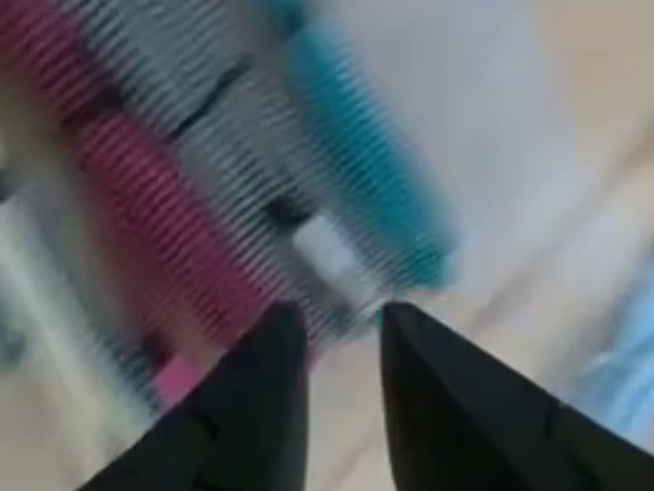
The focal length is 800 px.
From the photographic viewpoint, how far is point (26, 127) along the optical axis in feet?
0.48

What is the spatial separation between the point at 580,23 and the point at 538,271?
77 millimetres

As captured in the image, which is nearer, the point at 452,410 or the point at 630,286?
the point at 452,410

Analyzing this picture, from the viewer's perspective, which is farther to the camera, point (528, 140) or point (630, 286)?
point (630, 286)

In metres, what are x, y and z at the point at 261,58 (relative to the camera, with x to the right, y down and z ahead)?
(-0.013, -0.037, 0.155)

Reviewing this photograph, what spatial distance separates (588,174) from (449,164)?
6.0 centimetres

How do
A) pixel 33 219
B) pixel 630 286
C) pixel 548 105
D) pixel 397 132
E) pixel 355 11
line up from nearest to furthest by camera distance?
pixel 33 219 → pixel 355 11 → pixel 397 132 → pixel 548 105 → pixel 630 286

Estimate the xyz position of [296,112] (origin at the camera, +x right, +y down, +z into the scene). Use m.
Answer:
(-0.007, -0.027, 0.163)

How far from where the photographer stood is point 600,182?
261 mm

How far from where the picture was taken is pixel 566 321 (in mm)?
276

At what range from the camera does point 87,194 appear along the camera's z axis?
0.501 ft

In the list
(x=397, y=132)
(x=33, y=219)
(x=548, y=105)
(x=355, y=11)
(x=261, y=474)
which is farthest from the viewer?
(x=548, y=105)

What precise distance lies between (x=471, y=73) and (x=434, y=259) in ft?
0.17

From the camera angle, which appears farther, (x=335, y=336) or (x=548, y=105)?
(x=548, y=105)

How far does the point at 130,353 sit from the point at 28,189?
0.04 m

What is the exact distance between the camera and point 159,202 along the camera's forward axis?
0.15m

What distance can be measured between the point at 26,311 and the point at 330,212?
0.07 m

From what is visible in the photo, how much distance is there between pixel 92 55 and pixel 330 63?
0.05m

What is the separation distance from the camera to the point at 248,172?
16.0 centimetres

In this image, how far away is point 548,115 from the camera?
236mm

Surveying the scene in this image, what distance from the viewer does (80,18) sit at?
0.436 ft

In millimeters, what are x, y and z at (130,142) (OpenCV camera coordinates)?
(-37, -19, 146)

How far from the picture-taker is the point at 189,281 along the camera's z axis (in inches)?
6.36
